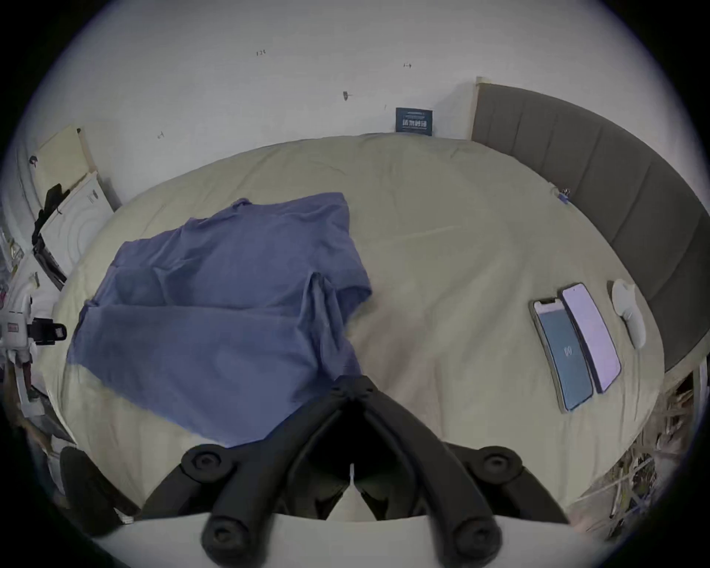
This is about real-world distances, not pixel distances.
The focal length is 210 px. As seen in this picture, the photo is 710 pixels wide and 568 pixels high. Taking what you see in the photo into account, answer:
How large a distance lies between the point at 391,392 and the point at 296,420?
114 mm

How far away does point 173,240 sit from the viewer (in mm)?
279

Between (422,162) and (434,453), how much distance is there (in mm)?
543

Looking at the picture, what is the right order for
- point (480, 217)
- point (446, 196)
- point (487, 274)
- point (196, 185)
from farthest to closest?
1. point (196, 185)
2. point (446, 196)
3. point (480, 217)
4. point (487, 274)

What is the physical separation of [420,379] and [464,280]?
0.414 feet

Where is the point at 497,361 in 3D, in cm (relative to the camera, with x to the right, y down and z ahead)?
(13.8, 7.4, 16.5)

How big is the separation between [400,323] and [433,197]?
9.83 inches

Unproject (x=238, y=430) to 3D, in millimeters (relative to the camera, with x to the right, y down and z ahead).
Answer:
(-96, 120, 129)

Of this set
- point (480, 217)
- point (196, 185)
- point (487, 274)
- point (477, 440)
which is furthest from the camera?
point (196, 185)

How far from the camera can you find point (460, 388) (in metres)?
0.154

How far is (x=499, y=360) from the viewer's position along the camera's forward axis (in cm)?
16.5

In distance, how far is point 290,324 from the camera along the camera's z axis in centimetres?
18.4

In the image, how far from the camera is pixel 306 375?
0.508 feet

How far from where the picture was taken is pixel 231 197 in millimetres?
391

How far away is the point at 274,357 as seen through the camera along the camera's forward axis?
0.165 m

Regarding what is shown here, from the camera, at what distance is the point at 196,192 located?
0.464m

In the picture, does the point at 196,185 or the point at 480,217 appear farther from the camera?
the point at 196,185

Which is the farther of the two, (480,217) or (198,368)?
(480,217)

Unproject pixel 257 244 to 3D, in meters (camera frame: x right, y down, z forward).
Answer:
(-0.130, -0.053, 0.258)

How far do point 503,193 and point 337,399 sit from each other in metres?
0.481

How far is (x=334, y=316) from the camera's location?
193 millimetres

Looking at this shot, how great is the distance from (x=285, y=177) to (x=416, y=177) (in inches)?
11.41
